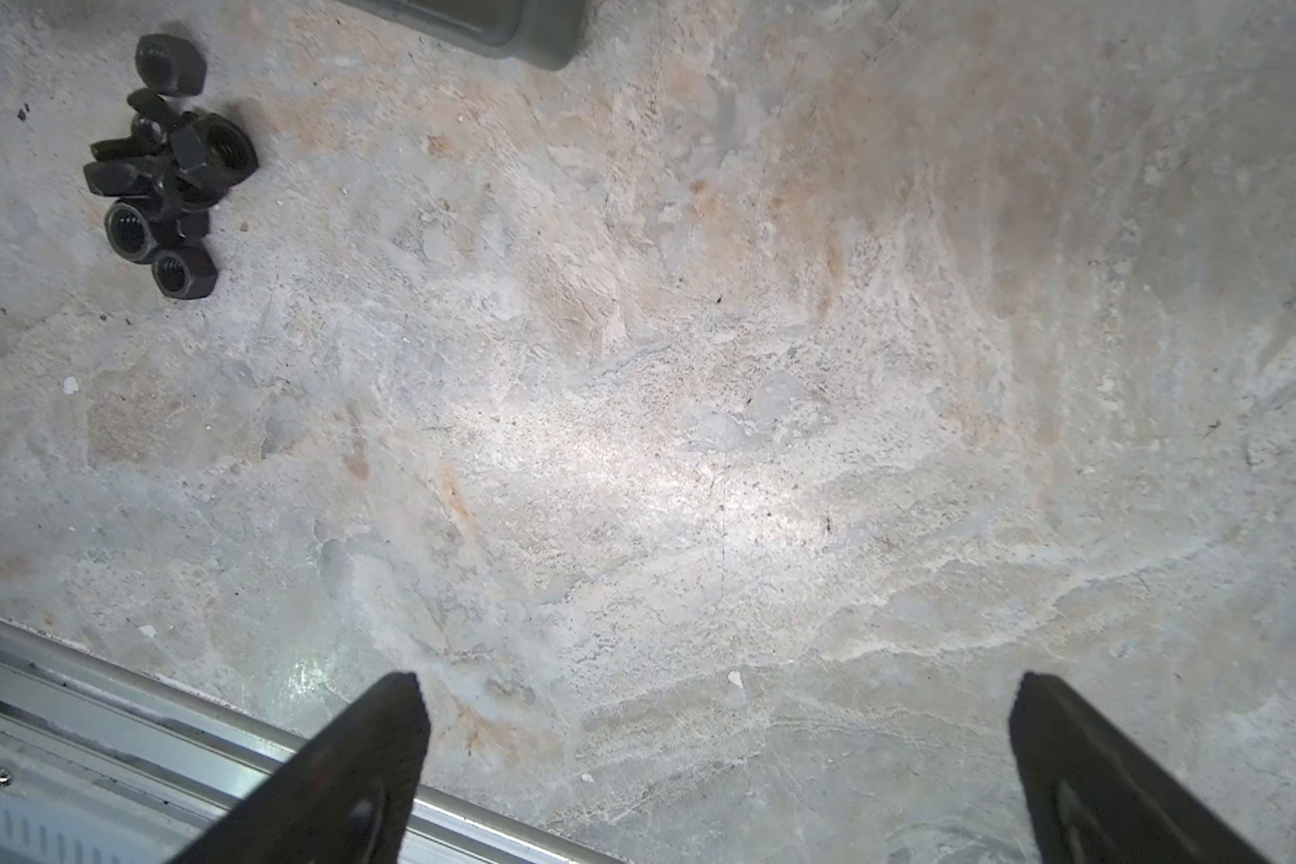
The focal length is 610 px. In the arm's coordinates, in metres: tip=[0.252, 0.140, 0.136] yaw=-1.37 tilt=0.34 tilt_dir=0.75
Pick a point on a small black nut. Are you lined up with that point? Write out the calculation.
Small black nut: pixel (214, 150)
Where the gripper would land: (773, 445)
Offset right in the picture ≈ -0.198 m
Offset up in the picture ≈ 0.099 m
Picture right, in the arm's axes = (cos(yaw), sin(yaw)) = (cos(-1.37), sin(-1.37)) = (0.199, -0.980)
Picture up, in the arm's axes = (-sin(yaw), cos(yaw)) = (0.980, 0.199)
Move = offset right × picture right + offset up × picture up = -0.198 × (0.199, -0.980) + 0.099 × (0.980, 0.199) = (0.058, 0.214) m
New position = tip + move = (0.252, 0.140) + (0.058, 0.214) = (0.310, 0.354) m
Distance to move = √(0.058² + 0.214²) = 0.222 m
Lined up (within 0.02 m)? 0.222 ≥ 0.02, so no
